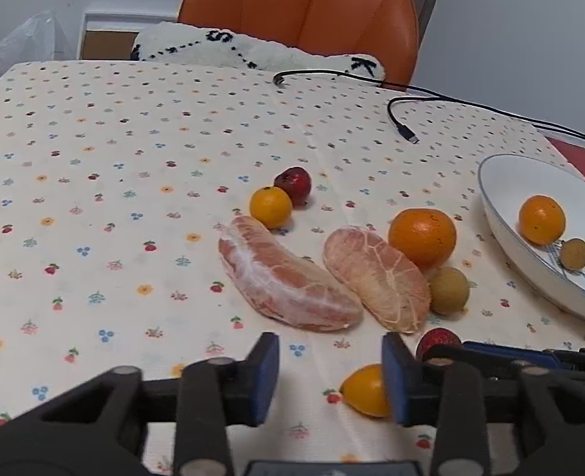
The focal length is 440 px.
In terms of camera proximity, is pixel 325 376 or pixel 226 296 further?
pixel 226 296

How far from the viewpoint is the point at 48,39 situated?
1.208 m

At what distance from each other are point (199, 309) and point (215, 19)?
2.442 feet

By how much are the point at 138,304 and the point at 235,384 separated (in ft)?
0.365

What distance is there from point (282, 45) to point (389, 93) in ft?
1.098

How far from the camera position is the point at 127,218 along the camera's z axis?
246mm

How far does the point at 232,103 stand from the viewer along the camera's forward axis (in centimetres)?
40.4

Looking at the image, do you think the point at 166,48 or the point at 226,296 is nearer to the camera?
the point at 226,296

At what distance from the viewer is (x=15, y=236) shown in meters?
0.214

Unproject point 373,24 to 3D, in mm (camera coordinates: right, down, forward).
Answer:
(152, -422, 786)

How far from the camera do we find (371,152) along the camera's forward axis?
38.1 cm

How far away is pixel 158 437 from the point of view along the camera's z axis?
0.500ft

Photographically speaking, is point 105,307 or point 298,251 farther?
point 298,251

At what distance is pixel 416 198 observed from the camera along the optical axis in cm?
33.3

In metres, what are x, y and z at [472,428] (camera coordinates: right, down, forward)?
(0.032, 0.035, 0.071)

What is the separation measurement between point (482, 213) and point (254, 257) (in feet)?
0.703

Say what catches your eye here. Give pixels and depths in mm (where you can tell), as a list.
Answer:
- orange chair [302, 4]: 816 mm
- small orange fruit [365, 391]: 175 mm
- brown-green round fruit [448, 290]: 226 mm
- black cable [405, 131]

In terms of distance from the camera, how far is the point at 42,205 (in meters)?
0.237
